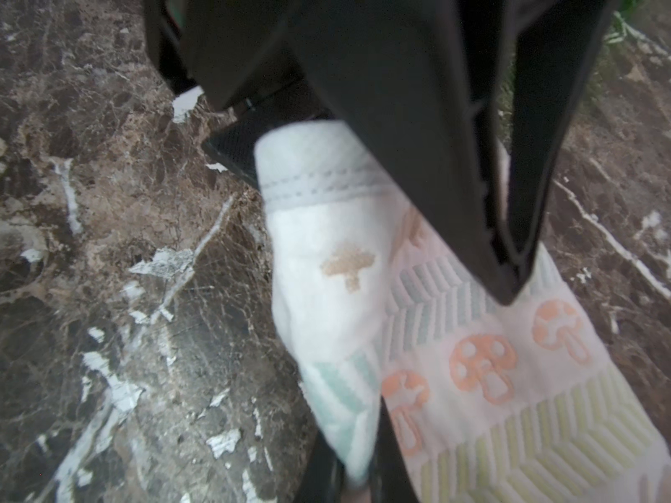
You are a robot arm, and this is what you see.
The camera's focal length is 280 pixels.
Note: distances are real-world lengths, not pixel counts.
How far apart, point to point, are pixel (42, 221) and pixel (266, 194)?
148 mm

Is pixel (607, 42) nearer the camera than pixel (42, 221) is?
Nope

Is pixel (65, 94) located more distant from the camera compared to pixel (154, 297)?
Yep

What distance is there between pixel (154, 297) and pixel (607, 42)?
351 mm

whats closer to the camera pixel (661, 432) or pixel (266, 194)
Pixel (266, 194)

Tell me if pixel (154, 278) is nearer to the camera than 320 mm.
Yep

